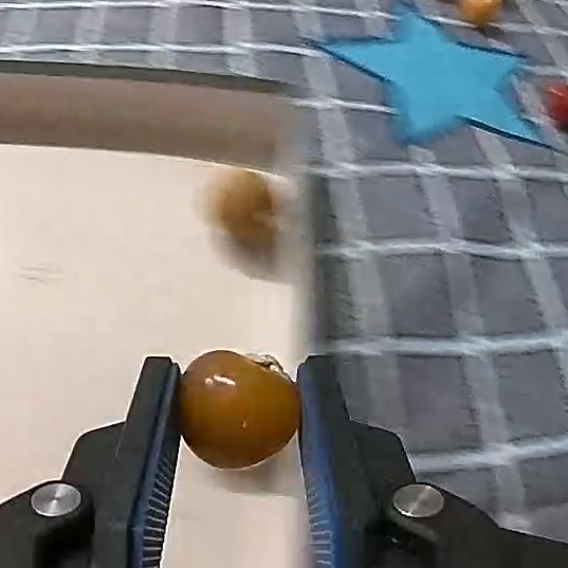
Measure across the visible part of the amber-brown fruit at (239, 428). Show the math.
Physical size ≈ 2.1 cm
Opposite edges: (239, 353), (239, 470)
Size in pixels = 470 - 353 = 117 px
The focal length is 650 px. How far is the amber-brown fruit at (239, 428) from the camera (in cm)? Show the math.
Distance = focal length · physical size / size in pixels = 650 · 2.1 / 117 = 11.7 cm
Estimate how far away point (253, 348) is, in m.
0.213
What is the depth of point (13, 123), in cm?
26.6
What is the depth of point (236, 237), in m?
0.233
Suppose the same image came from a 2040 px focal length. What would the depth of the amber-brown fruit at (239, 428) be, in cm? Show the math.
Distance = focal length · physical size / size in pixels = 2040 · 2.1 / 117 = 36.6 cm
